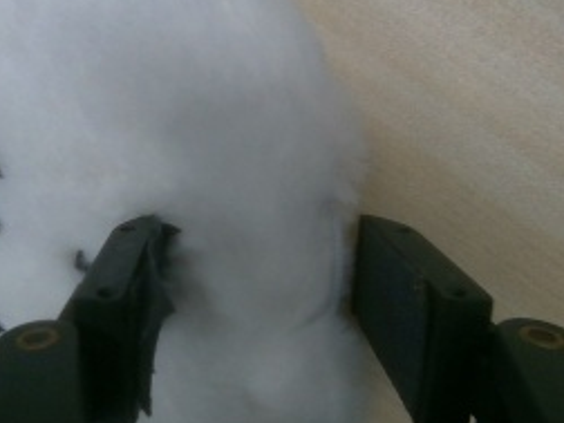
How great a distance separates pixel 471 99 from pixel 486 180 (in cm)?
1.8

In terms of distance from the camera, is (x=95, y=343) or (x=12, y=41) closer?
(x=95, y=343)

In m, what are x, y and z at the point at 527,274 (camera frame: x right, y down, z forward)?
(0.055, 0.014, 0.118)

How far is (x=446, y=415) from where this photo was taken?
0.077 meters

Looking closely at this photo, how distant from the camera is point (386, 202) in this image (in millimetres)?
109

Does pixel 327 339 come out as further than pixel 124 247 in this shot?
Yes

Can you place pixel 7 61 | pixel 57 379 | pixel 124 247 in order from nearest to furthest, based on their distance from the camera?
1. pixel 57 379
2. pixel 124 247
3. pixel 7 61

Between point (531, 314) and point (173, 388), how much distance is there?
8.5cm

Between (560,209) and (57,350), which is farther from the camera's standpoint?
(560,209)

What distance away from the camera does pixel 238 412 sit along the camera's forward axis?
4.54 inches

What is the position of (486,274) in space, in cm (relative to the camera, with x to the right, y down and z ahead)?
(4.7, 1.5, 11.9)

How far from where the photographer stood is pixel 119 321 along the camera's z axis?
6.9 centimetres

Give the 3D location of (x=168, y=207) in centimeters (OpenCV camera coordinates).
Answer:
(-2.5, -0.1, 10.5)

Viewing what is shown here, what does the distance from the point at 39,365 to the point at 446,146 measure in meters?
0.094

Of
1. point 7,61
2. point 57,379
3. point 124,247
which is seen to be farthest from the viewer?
point 7,61

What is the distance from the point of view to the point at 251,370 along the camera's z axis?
0.111m

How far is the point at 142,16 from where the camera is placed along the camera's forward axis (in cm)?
11.3

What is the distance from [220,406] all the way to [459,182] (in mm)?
76

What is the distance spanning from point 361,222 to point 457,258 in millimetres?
33

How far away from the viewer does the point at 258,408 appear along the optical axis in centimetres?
11.4

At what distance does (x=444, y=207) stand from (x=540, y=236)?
0.021 meters

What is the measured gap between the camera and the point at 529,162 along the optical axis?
11.3 centimetres

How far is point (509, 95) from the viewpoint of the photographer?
0.363 ft
